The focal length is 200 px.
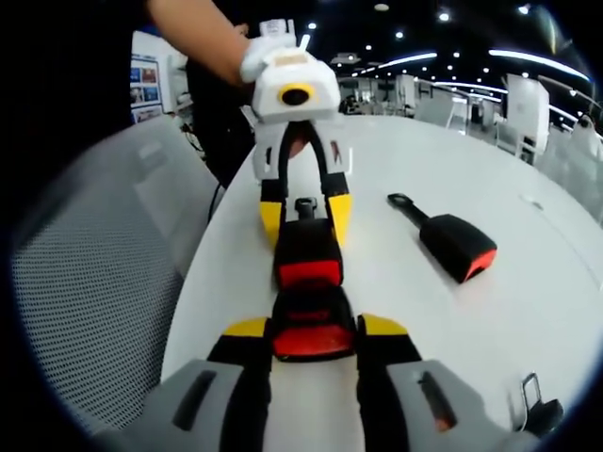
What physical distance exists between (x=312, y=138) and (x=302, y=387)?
209mm

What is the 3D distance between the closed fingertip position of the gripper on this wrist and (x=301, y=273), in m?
0.04

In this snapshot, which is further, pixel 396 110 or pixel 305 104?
pixel 396 110

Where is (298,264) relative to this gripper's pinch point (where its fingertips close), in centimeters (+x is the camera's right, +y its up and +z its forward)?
(-1.1, 4.0, 0.6)

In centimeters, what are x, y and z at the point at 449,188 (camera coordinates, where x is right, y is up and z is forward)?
(23.6, 7.1, 26.7)

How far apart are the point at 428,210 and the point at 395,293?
0.14 meters

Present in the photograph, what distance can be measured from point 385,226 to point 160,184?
0.946 ft

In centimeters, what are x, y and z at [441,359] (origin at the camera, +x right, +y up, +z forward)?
(8.6, -8.3, 8.7)

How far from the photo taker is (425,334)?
0.10m

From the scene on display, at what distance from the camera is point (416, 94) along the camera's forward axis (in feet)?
13.99

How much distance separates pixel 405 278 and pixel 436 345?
0.06 metres

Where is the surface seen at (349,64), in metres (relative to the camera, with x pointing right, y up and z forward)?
(1.261, 5.193, 4.496)

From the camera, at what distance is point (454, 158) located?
0.40 metres

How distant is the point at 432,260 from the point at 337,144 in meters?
0.14

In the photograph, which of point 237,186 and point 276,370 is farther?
point 237,186

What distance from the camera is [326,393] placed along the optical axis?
8.7cm

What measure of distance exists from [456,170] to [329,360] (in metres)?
0.44

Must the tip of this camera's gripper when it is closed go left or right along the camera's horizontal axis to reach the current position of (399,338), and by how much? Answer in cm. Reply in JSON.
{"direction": "right", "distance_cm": 3.9}

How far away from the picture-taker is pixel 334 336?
3.76 inches

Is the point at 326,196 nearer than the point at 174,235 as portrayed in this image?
Yes

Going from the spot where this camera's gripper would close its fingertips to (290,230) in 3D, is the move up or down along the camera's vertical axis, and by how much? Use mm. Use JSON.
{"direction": "up", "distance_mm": 62}

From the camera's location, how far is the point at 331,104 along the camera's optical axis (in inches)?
5.70

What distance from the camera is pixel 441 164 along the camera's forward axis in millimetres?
363

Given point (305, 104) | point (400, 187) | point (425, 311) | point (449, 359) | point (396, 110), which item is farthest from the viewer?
point (396, 110)

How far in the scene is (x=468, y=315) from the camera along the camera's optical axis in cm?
10.5

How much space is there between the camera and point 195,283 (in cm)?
16.6

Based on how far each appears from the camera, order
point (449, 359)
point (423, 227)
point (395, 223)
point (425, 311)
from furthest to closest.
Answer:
point (395, 223)
point (423, 227)
point (425, 311)
point (449, 359)
